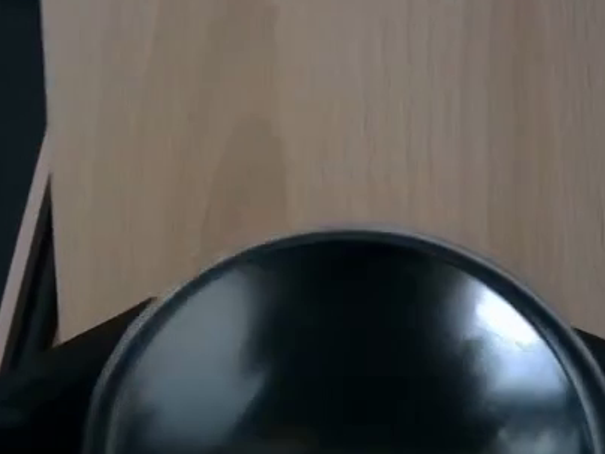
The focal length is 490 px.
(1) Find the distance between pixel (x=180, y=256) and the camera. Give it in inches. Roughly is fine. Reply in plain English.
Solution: By my estimate, pixel (x=180, y=256) is 6 in from the camera.
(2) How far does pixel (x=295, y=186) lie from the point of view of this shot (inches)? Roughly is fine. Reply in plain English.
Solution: Along the camera's viewing axis, pixel (x=295, y=186) is 6 in out.
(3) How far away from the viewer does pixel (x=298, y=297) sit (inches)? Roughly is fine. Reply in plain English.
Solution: From the viewpoint of this photo, pixel (x=298, y=297) is 3 in away.
